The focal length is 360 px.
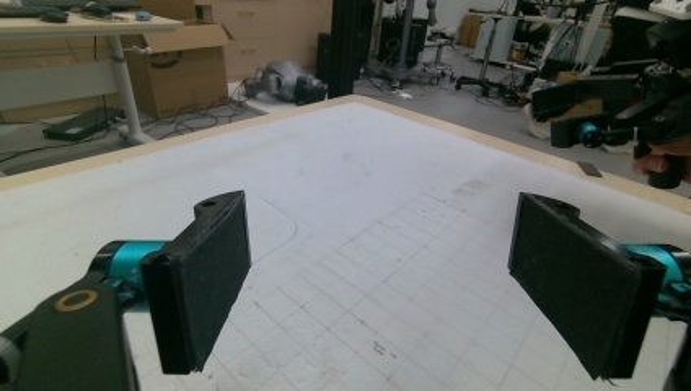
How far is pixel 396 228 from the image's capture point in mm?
320

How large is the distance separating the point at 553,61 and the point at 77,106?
3584 millimetres

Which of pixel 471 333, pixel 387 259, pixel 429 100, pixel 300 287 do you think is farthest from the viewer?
pixel 429 100

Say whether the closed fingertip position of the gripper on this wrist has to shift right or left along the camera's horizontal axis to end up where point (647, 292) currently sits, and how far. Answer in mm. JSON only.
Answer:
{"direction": "right", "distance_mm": 42}

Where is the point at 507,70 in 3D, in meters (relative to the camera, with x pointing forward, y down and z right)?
(3.671, -1.303, 1.688)

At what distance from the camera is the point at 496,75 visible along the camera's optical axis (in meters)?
3.60

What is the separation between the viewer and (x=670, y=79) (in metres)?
0.27

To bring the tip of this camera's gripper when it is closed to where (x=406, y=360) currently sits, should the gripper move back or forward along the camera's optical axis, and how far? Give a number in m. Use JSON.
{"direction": "forward", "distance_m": 0.095}

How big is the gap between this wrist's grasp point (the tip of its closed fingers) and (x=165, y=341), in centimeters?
6.7

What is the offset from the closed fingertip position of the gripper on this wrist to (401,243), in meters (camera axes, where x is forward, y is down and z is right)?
(0.188, 0.033, 0.038)

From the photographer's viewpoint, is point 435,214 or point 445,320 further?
point 435,214

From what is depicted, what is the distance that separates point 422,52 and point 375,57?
0.52 m

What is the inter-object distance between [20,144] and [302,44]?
2228 millimetres

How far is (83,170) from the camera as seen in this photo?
371mm

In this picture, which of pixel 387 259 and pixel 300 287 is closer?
pixel 300 287

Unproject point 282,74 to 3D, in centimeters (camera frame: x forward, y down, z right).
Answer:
(254.7, -87.7, -45.5)

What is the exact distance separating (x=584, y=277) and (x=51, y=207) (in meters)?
0.39

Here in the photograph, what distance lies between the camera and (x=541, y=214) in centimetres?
9.0

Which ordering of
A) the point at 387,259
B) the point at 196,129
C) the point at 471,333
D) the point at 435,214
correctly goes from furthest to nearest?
the point at 196,129 > the point at 435,214 > the point at 387,259 > the point at 471,333

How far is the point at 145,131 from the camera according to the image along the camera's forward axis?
205.4cm

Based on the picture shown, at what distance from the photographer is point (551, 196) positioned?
1.301ft

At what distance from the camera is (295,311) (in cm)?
23.2

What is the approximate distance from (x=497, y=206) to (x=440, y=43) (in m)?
3.73

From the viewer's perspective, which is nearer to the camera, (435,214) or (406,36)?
(435,214)

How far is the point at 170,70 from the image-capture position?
7.051 feet

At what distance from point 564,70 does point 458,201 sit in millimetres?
3318

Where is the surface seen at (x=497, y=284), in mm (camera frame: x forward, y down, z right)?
(269, 68, 116)
